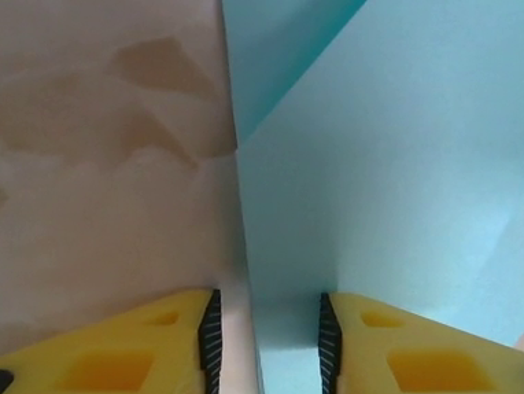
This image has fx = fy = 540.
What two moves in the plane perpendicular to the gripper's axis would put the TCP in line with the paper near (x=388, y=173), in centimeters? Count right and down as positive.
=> [2.0, -2.1]
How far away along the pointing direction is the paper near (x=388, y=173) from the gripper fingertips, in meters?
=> 0.013
